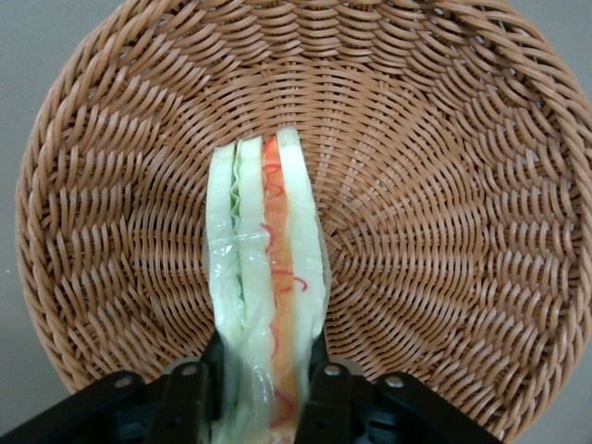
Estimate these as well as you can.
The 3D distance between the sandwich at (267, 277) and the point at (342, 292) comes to 4 inches.
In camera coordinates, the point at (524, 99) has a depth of 7 inches.
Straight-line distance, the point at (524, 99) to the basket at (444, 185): 2 inches.
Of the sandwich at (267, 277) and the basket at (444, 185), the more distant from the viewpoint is the basket.
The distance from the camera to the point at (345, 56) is 8 inches.
